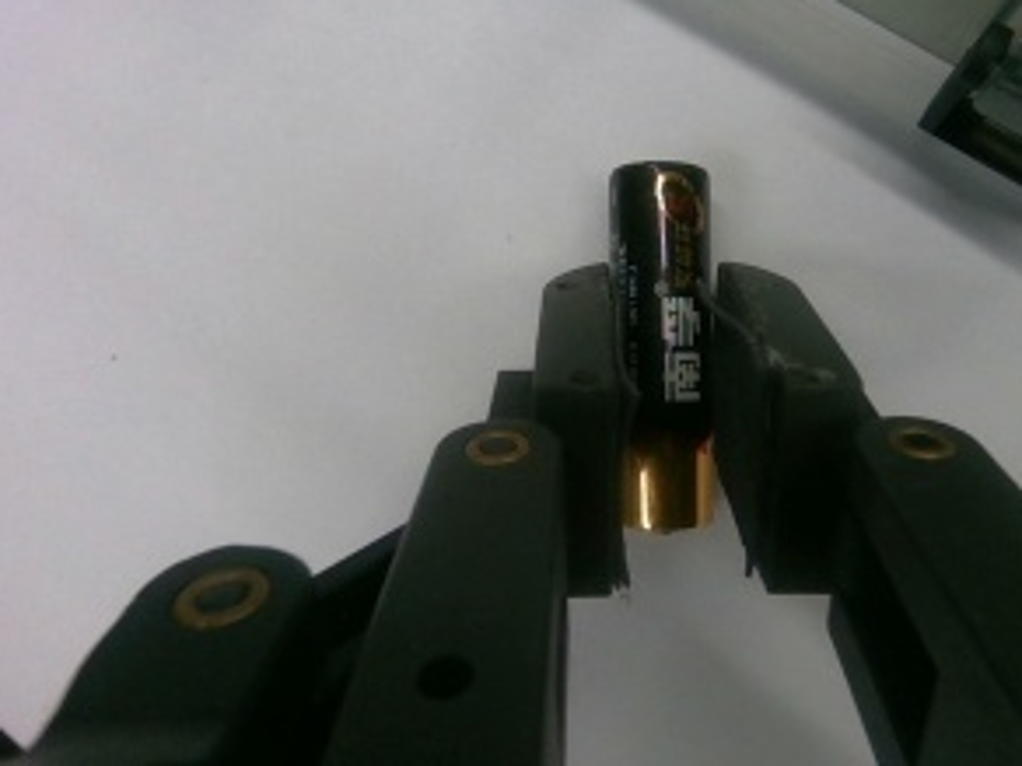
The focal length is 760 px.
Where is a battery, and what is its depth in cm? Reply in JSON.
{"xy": [656, 190], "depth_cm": 9.1}
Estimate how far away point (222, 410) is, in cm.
12.6
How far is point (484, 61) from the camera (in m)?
0.117
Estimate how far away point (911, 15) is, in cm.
9.7
